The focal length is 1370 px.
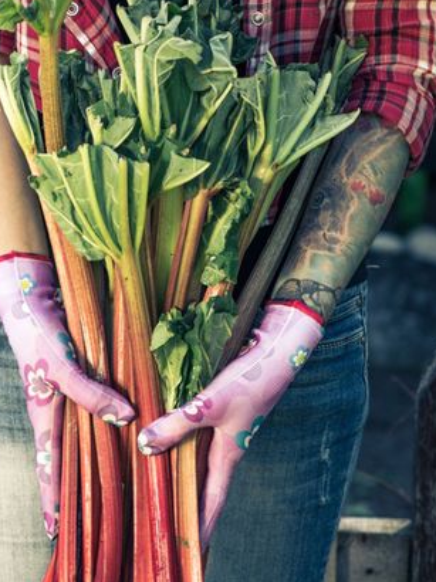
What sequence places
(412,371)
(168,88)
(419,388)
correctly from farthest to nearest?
(412,371)
(419,388)
(168,88)

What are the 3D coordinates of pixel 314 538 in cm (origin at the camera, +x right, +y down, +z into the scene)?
(14, 36, 198)

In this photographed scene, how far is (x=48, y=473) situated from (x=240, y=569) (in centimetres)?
35

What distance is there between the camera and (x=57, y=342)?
5.56 feet

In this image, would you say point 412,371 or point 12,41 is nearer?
point 12,41

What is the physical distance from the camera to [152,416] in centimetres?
174

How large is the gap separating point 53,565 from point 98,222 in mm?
476

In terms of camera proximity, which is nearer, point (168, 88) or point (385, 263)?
point (168, 88)

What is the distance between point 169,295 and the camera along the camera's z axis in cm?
176

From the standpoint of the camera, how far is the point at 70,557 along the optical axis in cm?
176

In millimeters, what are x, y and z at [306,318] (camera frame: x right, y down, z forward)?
(112, 35, 1748)

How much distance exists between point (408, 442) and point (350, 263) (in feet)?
10.9

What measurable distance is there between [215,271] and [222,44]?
0.92 ft

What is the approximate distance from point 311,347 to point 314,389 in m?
0.17

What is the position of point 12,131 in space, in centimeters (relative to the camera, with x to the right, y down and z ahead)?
(-27, -21, 182)

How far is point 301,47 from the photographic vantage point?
1889 millimetres

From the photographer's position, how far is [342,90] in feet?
6.12

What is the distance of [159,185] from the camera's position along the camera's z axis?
1.69 metres

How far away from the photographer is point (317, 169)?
1909 millimetres

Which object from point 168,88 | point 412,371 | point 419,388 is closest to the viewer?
point 168,88

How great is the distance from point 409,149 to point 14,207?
21.8 inches

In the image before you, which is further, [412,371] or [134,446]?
[412,371]

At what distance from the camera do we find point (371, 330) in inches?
225
